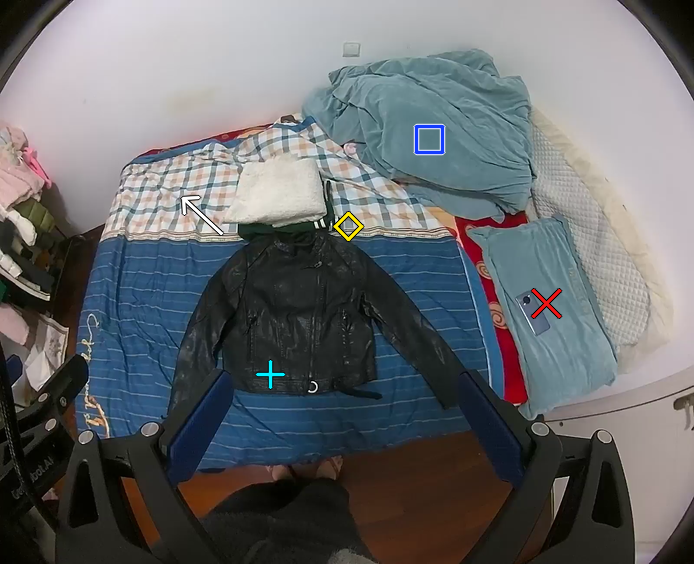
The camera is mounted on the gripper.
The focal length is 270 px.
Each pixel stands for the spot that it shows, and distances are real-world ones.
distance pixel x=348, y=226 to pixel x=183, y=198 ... 67.9 cm.
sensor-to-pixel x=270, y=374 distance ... 63.1 cm.
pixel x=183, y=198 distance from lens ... 87.6 cm.
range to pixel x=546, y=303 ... 69.3 cm.
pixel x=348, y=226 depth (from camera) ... 84.9 cm.
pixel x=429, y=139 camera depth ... 76.5 cm.
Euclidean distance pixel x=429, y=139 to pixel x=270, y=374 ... 88.2 cm.
